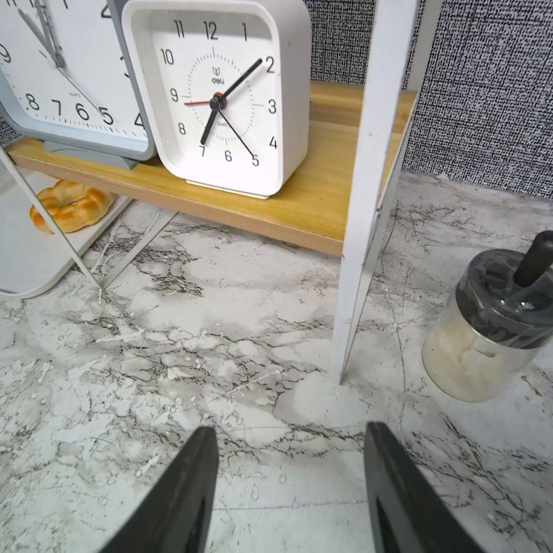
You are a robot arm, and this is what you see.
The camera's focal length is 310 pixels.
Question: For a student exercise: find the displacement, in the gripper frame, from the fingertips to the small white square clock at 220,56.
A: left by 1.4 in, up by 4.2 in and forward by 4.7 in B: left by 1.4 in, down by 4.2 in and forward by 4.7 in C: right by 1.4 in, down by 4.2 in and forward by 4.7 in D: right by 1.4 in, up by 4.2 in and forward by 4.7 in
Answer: A

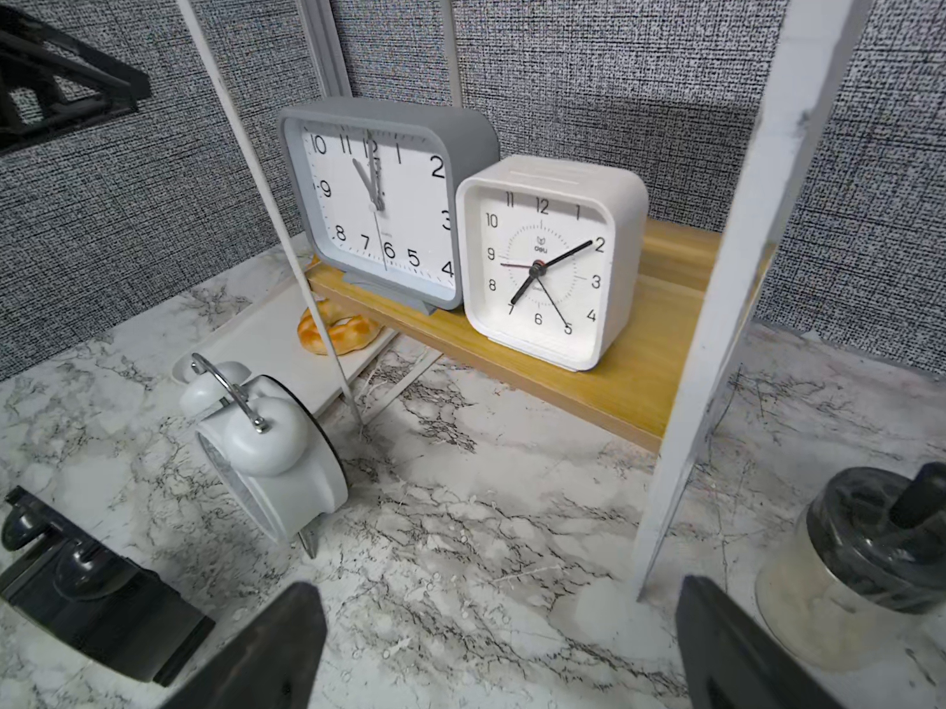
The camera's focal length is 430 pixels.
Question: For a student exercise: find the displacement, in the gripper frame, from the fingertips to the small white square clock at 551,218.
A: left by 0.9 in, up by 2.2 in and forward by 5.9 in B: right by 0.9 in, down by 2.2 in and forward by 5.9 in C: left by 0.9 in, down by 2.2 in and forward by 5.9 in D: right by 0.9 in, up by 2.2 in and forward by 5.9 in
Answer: D

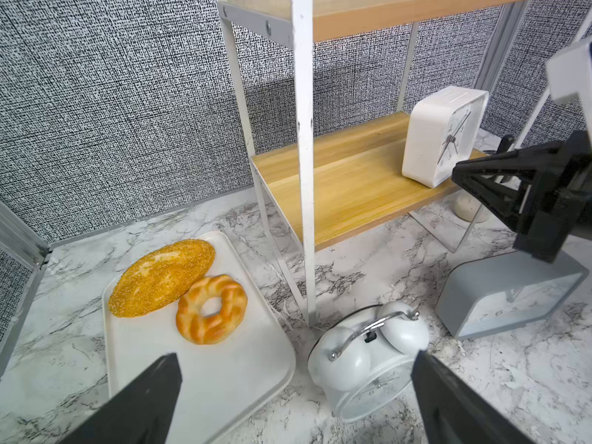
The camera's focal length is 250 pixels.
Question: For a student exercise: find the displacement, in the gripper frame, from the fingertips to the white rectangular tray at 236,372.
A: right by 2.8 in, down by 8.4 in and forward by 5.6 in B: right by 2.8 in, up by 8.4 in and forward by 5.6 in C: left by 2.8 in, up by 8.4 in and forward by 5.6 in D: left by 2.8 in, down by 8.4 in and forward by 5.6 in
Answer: D

